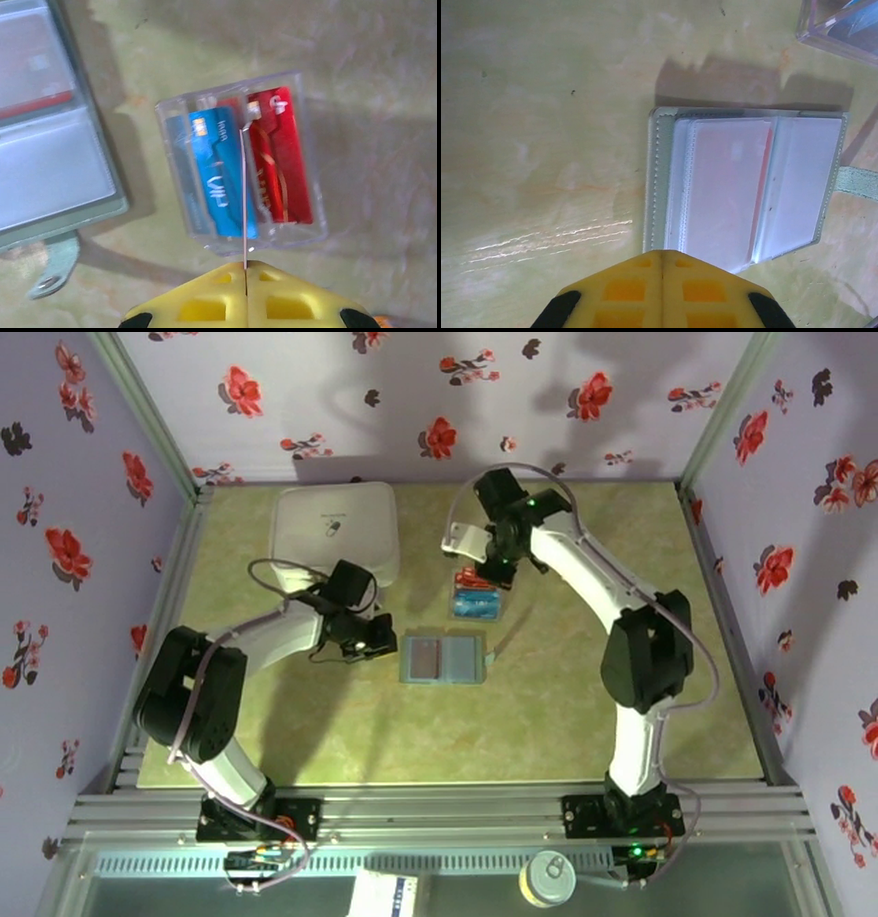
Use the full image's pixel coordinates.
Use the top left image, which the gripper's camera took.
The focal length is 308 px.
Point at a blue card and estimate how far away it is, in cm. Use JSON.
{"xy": [218, 175], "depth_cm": 19.8}
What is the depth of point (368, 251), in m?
0.27
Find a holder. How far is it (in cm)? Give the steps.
Position in the image: (40, 123)
Edge pixels: (56, 4), (56, 291)
Size in the image = 291 - 4 = 287 px
Real size ~ 18.5 cm
Distance from the camera = focal length * real size / size in the image = 308 * 18.5 / 287 = 19.9 cm
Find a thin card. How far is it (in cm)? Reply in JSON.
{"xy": [244, 203], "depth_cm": 18.7}
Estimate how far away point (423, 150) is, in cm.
26.7
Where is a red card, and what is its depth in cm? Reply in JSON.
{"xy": [278, 159], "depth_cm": 18.6}
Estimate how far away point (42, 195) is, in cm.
20.1
